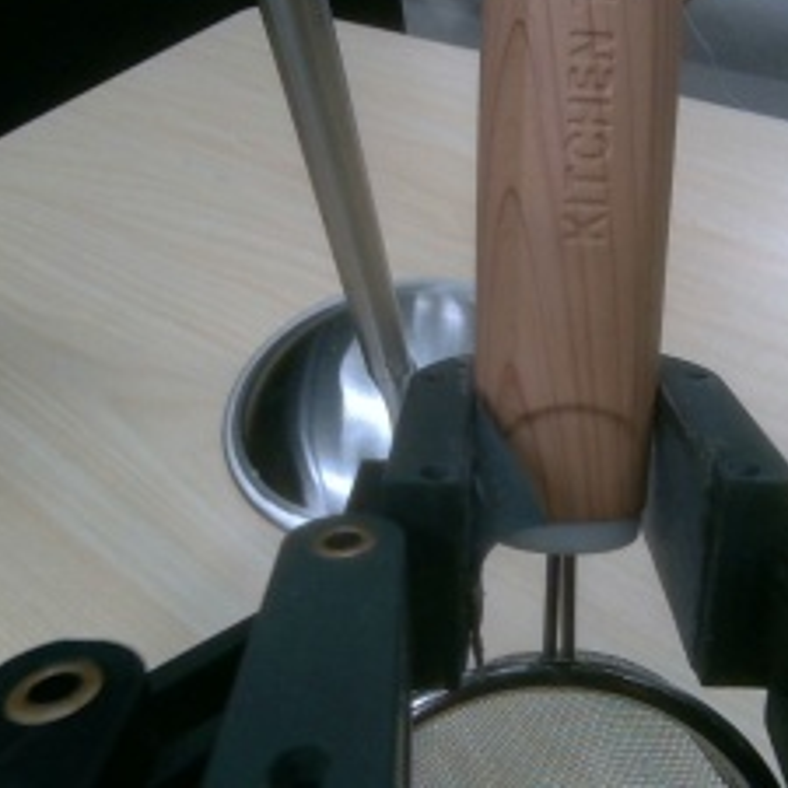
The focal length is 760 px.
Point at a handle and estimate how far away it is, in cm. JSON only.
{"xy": [572, 211], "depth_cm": 8.8}
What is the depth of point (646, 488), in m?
0.097
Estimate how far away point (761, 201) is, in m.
0.397
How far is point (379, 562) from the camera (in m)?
0.067
